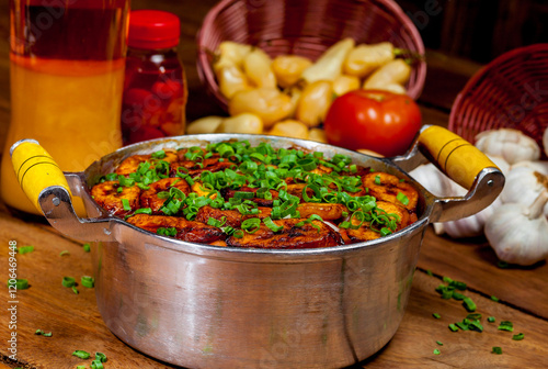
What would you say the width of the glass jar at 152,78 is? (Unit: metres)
0.045 m
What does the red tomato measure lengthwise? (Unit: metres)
0.076 m
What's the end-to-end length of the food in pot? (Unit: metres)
0.194 m
